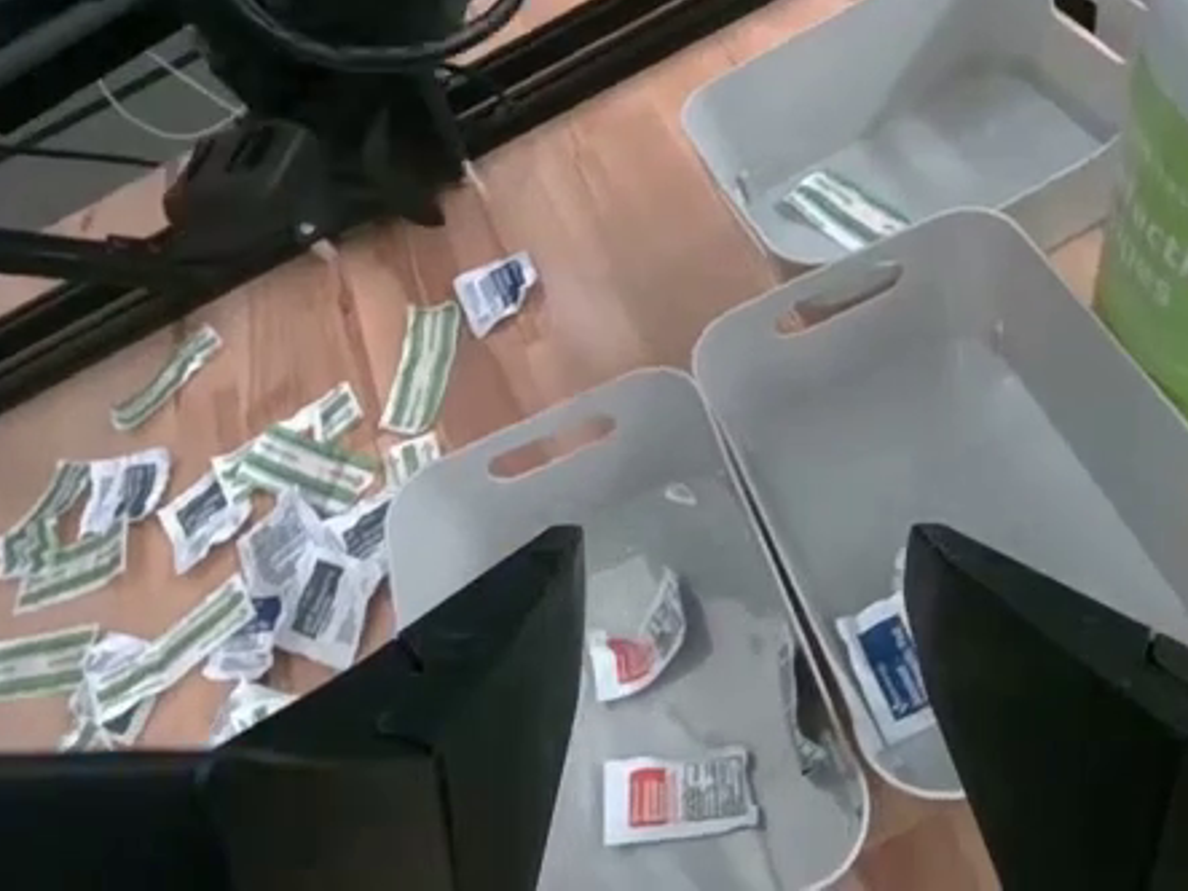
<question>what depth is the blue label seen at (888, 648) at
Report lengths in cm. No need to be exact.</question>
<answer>33 cm</answer>
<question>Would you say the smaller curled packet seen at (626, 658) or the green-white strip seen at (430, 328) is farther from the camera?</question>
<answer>the green-white strip</answer>
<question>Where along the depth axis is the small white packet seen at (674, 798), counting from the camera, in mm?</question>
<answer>336 mm</answer>
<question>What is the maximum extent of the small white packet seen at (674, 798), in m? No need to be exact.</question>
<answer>0.06 m</answer>
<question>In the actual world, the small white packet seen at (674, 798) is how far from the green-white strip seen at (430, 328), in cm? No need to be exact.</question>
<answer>30 cm</answer>
